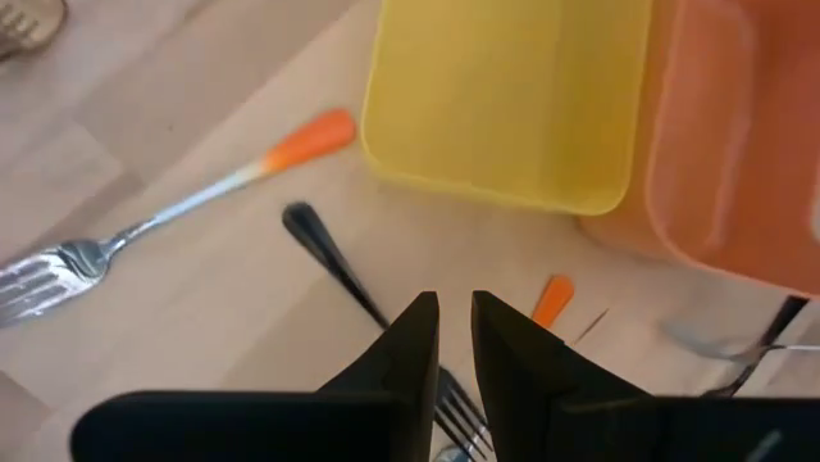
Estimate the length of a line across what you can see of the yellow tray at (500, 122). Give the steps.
Physical size ≈ 13.8 cm
Opposite edges: (371, 75), (637, 110)
Size in pixels = √((637 - 371)² + (110 - 75)²) = 268 px
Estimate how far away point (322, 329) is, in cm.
22.9
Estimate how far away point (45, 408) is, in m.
0.20
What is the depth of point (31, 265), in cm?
19.9
